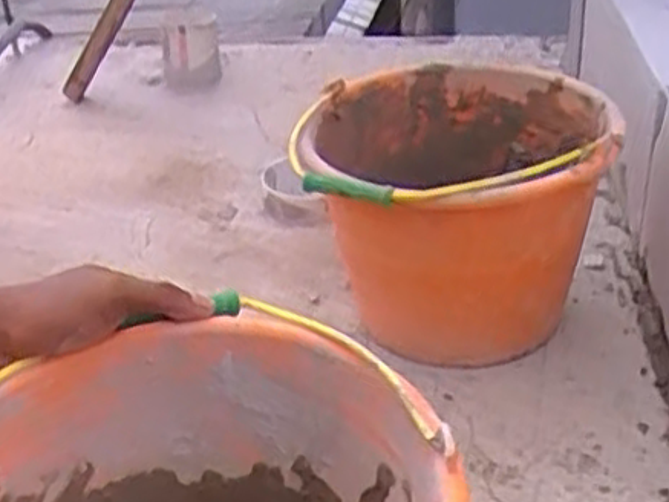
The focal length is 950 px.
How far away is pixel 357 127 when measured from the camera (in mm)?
1068

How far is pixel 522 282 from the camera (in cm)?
85.1

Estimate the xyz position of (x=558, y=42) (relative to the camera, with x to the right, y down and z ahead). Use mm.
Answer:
(463, -433, 1945)

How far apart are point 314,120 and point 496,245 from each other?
249mm

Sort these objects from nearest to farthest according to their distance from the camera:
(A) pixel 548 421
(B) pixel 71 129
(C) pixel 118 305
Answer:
1. (C) pixel 118 305
2. (A) pixel 548 421
3. (B) pixel 71 129

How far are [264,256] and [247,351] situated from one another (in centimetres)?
52.8

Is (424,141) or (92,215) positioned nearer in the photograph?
(424,141)

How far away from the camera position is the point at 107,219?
123.7 centimetres

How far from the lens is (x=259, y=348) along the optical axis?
2.048ft

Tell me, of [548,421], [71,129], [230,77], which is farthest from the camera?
[230,77]

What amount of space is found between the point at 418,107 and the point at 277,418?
545 mm

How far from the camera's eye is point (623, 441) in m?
0.839

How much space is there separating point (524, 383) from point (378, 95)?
34.4 centimetres

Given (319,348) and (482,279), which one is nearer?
(319,348)

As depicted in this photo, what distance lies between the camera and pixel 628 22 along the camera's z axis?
1.320m

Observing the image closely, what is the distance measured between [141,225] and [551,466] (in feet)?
2.048

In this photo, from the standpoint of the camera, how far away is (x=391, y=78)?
1074 millimetres

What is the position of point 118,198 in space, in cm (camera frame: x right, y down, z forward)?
(-28.7, -7.1, 128.8)

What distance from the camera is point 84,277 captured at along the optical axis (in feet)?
1.929

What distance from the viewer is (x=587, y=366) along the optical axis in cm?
93.9

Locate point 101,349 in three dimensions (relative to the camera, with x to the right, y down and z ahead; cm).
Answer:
(-14.9, 6.3, 62.1)

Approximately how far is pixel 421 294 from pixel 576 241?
0.154 meters
